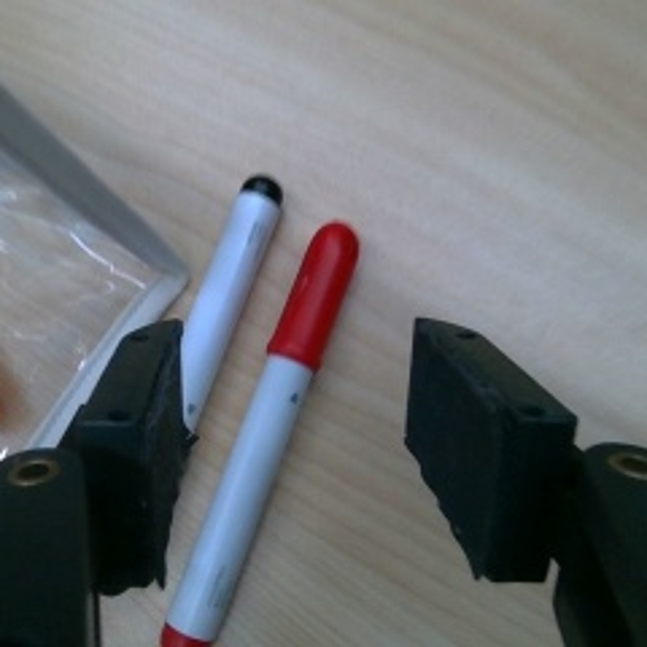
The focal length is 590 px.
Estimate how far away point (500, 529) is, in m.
0.075
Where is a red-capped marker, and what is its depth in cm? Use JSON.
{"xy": [270, 405], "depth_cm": 17.5}
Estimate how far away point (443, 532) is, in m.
0.171
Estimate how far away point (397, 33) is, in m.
0.213
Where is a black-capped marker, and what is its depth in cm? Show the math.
Pixel: (230, 289)
Opposite edges: (198, 291), (241, 308)
Size in pixels = sqrt((241 - 198)^2 + (308 - 291)^2) = 46 px
Real size ≈ 1.4 cm
Depth = focal length * real size / size in pixels = 590 * 1.4 / 46 = 18.0 cm
